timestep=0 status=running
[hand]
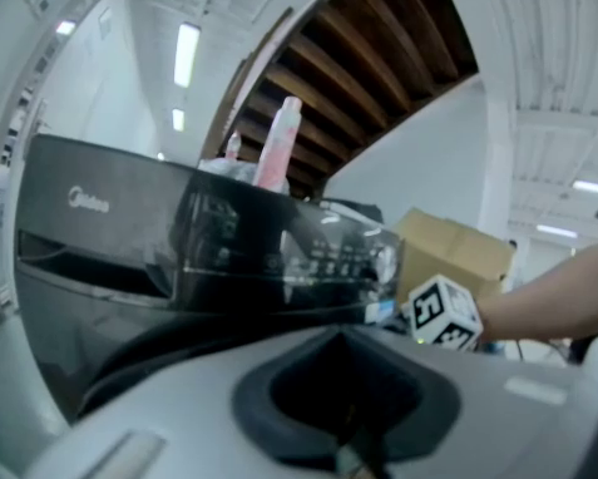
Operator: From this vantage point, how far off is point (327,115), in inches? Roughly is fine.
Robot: 55 inches.
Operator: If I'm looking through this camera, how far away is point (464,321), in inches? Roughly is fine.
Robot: 6 inches.
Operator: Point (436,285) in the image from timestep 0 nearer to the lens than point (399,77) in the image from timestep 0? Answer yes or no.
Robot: Yes.
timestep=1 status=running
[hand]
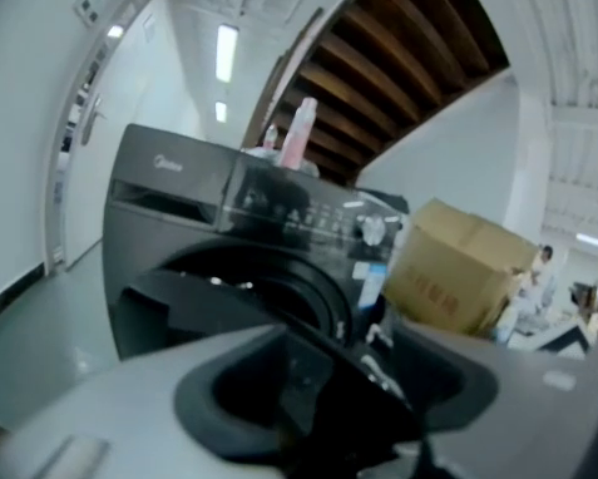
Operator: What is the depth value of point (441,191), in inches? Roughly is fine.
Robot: 50 inches.
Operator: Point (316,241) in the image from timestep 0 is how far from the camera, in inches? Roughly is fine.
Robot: 9 inches.
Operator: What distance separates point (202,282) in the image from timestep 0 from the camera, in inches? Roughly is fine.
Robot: 7 inches.
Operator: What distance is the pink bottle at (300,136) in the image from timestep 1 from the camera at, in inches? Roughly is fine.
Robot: 16 inches.
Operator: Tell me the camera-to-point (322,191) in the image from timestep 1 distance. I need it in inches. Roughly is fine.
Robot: 13 inches.
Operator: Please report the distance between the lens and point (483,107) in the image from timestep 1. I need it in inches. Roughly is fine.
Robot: 35 inches.
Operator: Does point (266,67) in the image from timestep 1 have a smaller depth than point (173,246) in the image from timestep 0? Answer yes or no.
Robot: No.
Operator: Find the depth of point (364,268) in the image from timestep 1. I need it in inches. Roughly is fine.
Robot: 16 inches.
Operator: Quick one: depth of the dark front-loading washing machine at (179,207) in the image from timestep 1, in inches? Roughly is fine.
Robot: 11 inches.
